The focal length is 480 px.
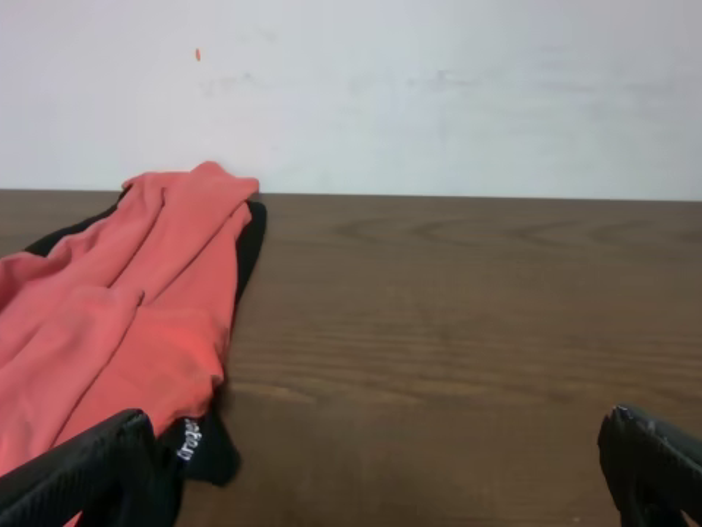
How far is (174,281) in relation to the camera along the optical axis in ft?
1.353

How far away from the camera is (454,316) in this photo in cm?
39.9

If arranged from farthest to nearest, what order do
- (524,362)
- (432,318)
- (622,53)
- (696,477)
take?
(622,53) > (432,318) > (524,362) > (696,477)

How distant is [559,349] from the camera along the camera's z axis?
1.182ft

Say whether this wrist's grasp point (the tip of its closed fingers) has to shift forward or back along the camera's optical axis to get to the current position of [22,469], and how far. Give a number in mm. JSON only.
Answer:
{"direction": "back", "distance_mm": 25}

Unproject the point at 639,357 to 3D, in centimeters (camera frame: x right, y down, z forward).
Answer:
(22.3, 7.3, 35.0)

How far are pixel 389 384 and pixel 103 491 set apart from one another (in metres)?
0.266

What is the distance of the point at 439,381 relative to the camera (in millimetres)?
335

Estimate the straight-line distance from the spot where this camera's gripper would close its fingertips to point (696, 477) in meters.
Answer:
0.054

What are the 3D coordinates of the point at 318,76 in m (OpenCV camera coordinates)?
(-0.037, -0.214, 0.549)

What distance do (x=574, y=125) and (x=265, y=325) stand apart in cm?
43.7

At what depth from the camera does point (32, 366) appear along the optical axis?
1.002 feet

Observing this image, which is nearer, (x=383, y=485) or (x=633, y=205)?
(x=383, y=485)

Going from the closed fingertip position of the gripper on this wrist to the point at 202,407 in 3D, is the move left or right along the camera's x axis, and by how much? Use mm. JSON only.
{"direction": "left", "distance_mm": 90}

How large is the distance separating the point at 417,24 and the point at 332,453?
1.466ft

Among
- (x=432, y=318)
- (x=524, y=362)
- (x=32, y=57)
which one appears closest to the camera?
(x=524, y=362)

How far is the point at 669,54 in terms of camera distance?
51.2 centimetres

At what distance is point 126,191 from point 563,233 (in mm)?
529

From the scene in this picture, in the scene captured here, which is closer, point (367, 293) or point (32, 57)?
point (367, 293)

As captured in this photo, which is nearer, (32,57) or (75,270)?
(75,270)

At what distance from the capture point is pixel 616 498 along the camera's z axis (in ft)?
0.288

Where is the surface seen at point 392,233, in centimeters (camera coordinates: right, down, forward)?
(4.7, -3.3, 53.0)

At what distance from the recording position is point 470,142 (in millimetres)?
578

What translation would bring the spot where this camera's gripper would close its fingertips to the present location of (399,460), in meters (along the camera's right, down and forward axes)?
(0.024, 0.083, 0.185)

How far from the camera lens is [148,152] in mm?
608

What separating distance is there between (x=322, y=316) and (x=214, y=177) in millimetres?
263

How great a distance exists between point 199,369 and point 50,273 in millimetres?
211
